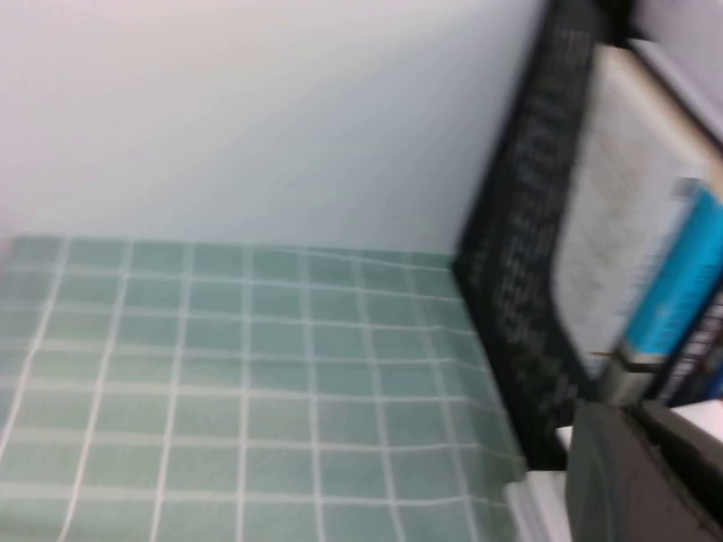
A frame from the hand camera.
### Point (423,410) — depth? Measure in inches. Leave out the unit.
20.6

### Point (372,108) — depth? Measure in inches. Leave out the unit.
21.5

### Point (29,377) — depth? Measure in inches. Leave out the unit.
19.3

### Point (17,218) — depth? Measure in inches. Leave out the unit.
22.8

### Point (569,392) — depth? Measure in inches. Leave out the unit.
18.0

